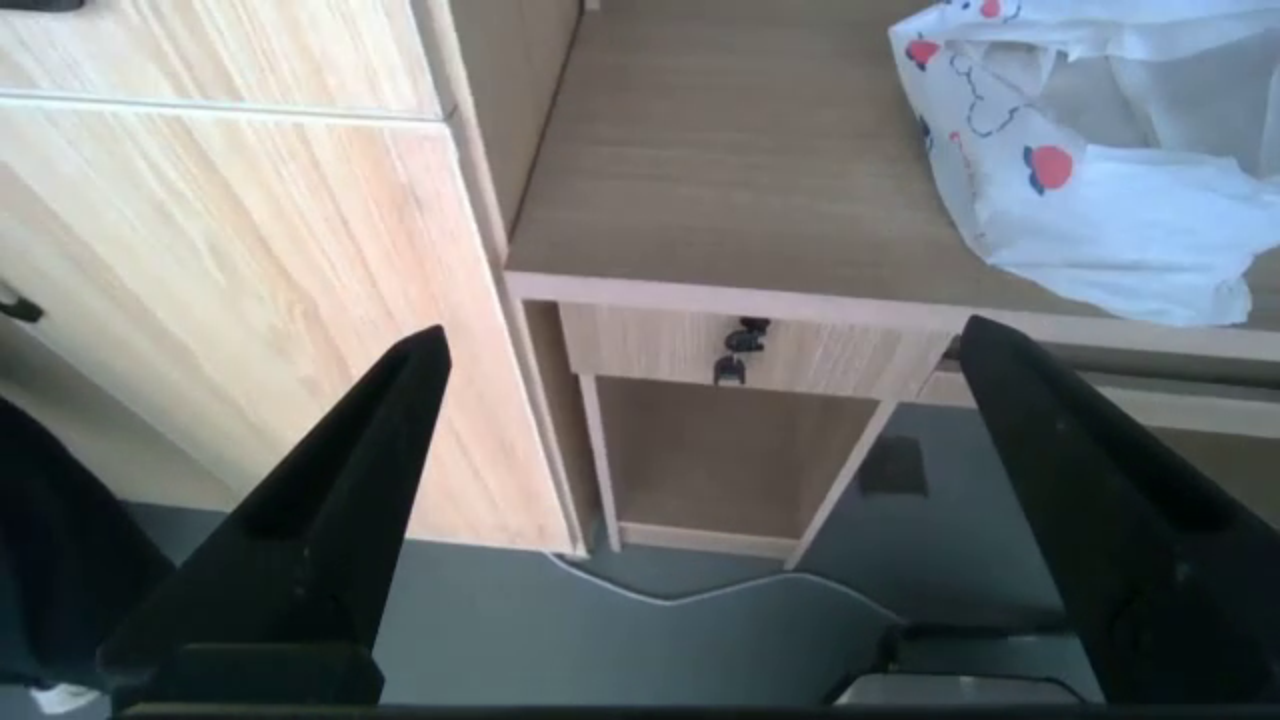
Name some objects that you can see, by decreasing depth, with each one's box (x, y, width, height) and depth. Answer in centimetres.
1. wooden drawer: [562, 304, 390, 96], 53.0 cm
2. wooden cabinet: [0, 0, 596, 554], 43.9 cm
3. white plastic bag: [890, 0, 390, 326], 36.1 cm
4. wooden drawer: [0, 0, 444, 118], 32.9 cm

